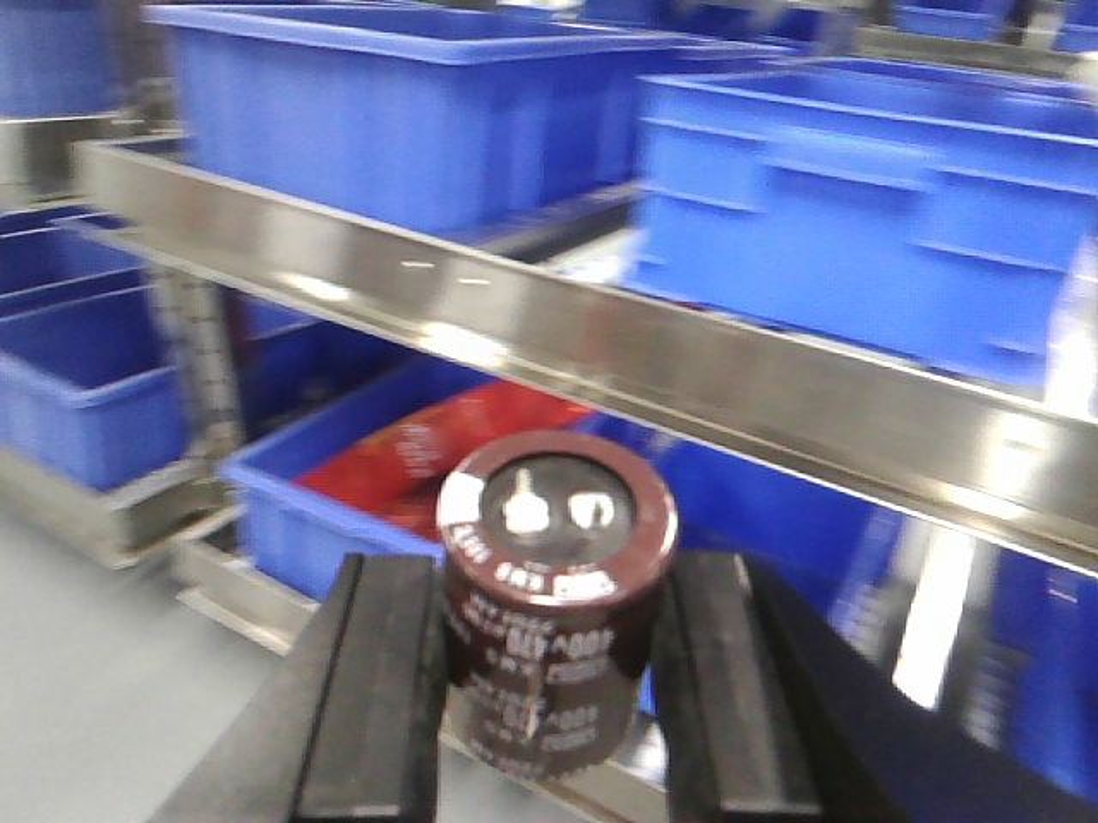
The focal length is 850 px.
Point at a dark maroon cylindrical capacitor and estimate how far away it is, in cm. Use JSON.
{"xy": [558, 592], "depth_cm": 9.8}
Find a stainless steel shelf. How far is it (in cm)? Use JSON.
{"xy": [567, 335], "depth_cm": 67.5}
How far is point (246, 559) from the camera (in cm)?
123.2
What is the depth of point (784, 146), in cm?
58.6
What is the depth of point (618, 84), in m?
0.91
